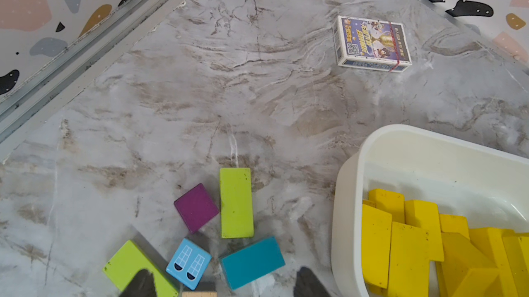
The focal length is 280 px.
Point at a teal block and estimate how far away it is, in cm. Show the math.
Pixel: (254, 262)
Opposite edges: (225, 275), (279, 249)
Span in pixels = sqrt((279 - 225)^2 + (275 - 249)^2) = 60 px
Real span ≈ 4.9 cm
Distance = focal length * real span / span in pixels = 280 * 4.9 / 60 = 22.9 cm
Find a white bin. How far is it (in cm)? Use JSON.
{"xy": [502, 189], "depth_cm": 28.7}
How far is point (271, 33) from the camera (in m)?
0.342
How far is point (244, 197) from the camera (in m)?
0.256
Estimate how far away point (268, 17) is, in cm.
34.9
